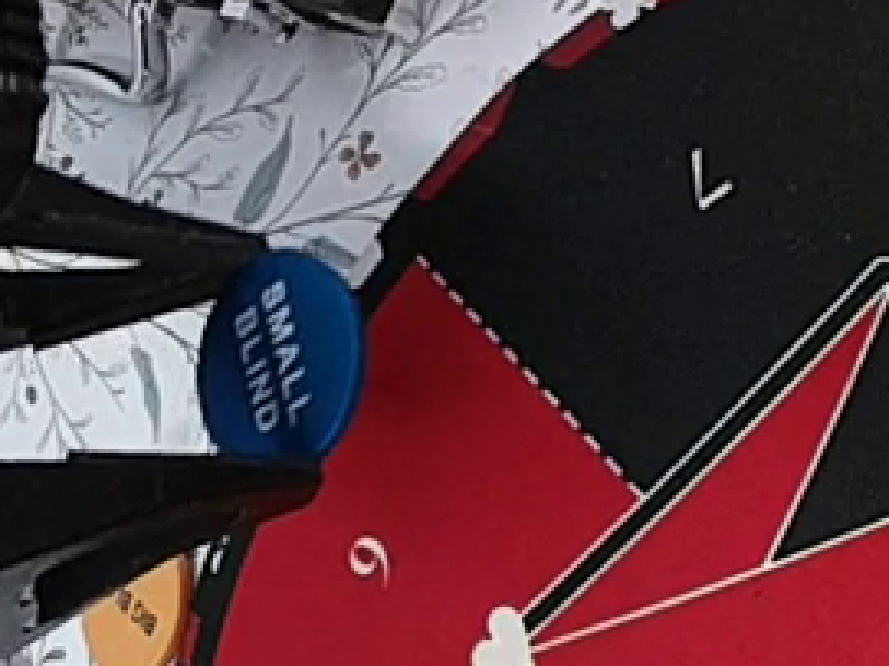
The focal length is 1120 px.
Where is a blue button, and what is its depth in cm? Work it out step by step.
Position in the image: (280, 359)
Edges: (283, 254), (283, 457)
Apparent size = 457 - 254 = 203 px
Actual size: about 4.3 cm
Distance = focal length * actual size / apparent size = 1120 * 4.3 / 203 = 23.7 cm
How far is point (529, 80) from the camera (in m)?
0.27
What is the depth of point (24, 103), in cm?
12.5
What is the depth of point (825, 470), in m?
0.20
